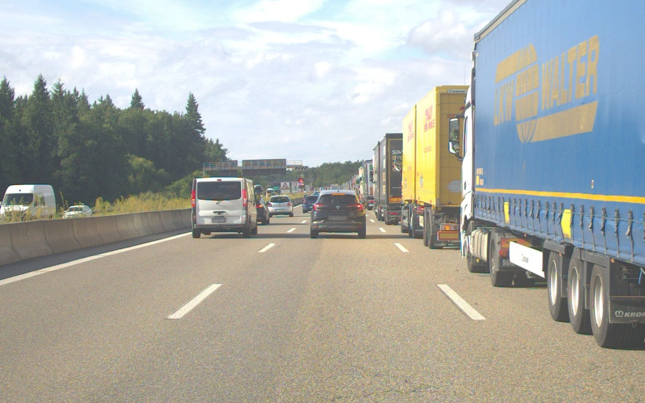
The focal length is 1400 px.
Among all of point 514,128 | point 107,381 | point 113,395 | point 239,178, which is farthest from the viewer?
point 239,178

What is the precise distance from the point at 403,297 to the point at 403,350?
249 inches

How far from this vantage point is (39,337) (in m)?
14.8

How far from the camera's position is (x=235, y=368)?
474 inches

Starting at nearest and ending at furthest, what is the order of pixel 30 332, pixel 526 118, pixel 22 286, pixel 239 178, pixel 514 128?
1. pixel 30 332
2. pixel 526 118
3. pixel 514 128
4. pixel 22 286
5. pixel 239 178

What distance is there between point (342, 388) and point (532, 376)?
5.43 feet

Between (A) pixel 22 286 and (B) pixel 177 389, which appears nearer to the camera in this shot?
(B) pixel 177 389

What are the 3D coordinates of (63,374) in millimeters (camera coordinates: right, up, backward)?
(-2163, -1438, -11736)

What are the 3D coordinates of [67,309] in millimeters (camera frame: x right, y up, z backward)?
(-3281, -1382, -18010)

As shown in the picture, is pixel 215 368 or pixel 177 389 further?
pixel 215 368

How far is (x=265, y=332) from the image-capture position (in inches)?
591

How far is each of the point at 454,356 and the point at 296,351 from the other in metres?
1.49

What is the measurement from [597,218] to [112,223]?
2851 cm

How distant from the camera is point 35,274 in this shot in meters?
25.4

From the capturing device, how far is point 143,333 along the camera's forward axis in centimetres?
1500

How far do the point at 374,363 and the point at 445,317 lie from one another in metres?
4.60

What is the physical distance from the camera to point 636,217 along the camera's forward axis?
1191 cm

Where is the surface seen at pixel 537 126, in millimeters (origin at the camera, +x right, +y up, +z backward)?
(2776, 955, -18014)

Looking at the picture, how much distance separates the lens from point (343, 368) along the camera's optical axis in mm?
11948

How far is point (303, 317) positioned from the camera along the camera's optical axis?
16722 mm

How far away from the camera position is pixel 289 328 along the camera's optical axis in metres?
15.4

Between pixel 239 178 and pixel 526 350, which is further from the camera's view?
pixel 239 178

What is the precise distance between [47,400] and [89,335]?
4667 millimetres
